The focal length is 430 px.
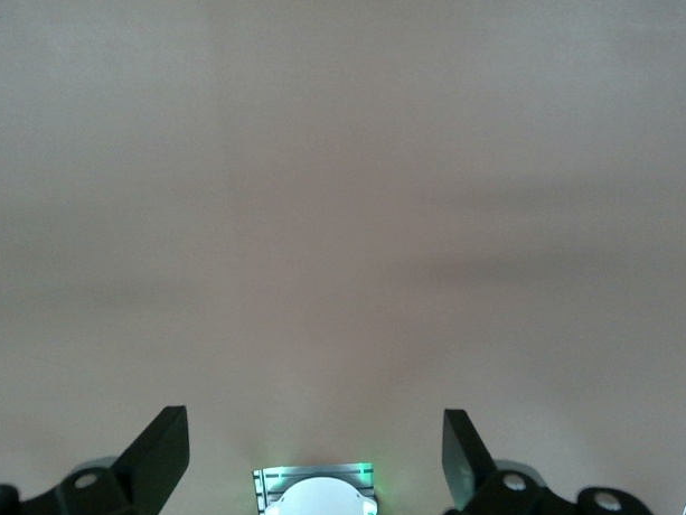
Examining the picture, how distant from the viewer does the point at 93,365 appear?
62.7 cm

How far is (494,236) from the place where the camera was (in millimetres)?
580

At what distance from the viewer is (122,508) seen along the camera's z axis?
9.4 centimetres

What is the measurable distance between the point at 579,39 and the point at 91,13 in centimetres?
55.0

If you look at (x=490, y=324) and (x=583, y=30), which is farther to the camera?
(x=490, y=324)

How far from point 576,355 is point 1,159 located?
2.700 feet

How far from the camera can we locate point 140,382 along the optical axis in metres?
0.639

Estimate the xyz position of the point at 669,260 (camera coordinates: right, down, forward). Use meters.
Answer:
(0.464, 0.004, 0.602)

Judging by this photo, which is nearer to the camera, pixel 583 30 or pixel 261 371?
pixel 583 30

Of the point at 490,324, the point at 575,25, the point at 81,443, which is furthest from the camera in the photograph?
the point at 81,443

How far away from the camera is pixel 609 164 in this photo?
0.551 meters

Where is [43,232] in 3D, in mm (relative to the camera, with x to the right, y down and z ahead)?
(-384, -32, 555)

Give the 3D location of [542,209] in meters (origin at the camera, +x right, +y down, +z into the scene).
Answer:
(0.265, -0.063, 0.569)

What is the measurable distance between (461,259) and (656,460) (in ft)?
1.770

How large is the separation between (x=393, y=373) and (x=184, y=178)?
0.402m

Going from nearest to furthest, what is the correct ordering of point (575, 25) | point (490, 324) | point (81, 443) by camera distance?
point (575, 25), point (490, 324), point (81, 443)

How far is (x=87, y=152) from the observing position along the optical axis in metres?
0.523

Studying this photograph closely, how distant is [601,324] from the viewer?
2.081ft

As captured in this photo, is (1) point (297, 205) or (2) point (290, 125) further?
(1) point (297, 205)

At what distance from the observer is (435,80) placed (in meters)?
0.508

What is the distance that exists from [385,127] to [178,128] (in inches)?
9.73

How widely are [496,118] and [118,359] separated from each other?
611 mm

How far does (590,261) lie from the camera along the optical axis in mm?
598
